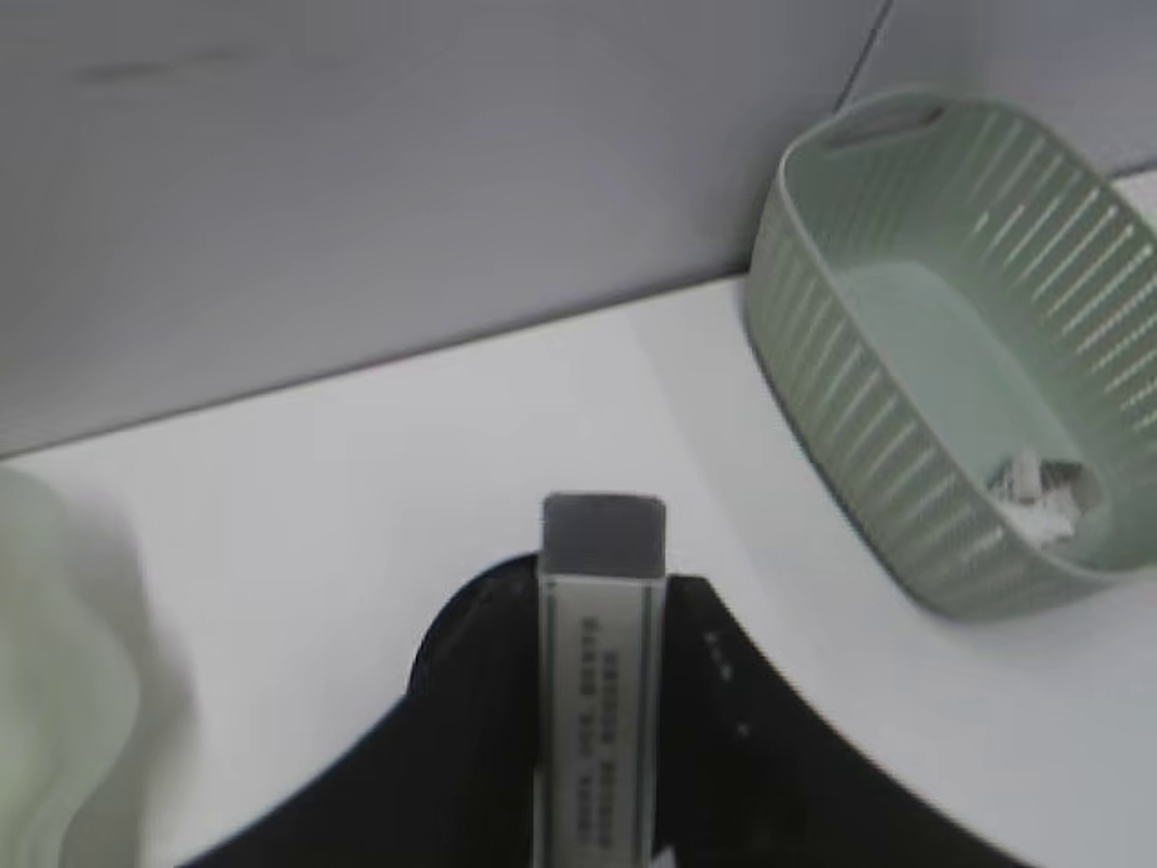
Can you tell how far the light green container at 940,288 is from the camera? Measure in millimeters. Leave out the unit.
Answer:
468
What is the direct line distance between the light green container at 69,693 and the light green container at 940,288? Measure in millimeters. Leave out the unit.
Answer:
424
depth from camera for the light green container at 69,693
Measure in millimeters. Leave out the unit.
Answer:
284
